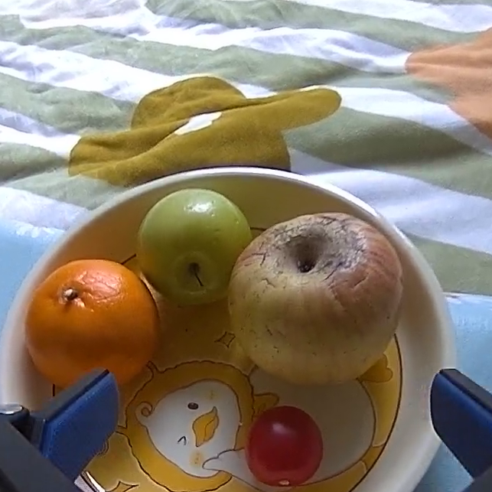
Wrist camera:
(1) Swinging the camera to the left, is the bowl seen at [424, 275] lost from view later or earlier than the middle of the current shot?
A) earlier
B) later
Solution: A) earlier
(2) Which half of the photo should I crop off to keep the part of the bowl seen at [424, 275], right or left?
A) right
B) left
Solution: B) left
